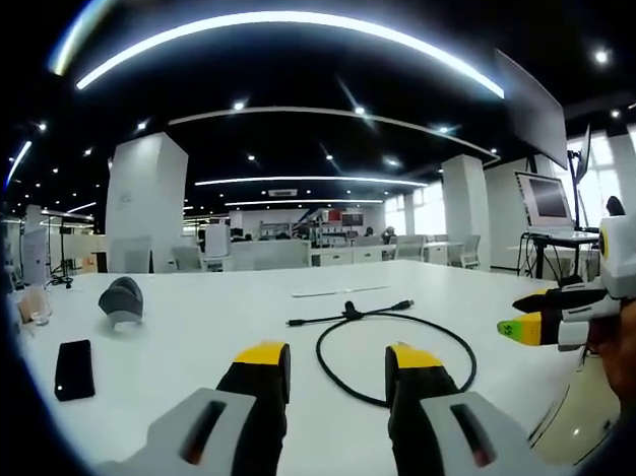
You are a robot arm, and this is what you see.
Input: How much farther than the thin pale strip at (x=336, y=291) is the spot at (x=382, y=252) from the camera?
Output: 2152 mm
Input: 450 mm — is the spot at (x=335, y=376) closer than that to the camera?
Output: yes
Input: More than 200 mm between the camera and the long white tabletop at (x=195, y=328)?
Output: yes
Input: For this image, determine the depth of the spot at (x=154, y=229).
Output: 2152 mm
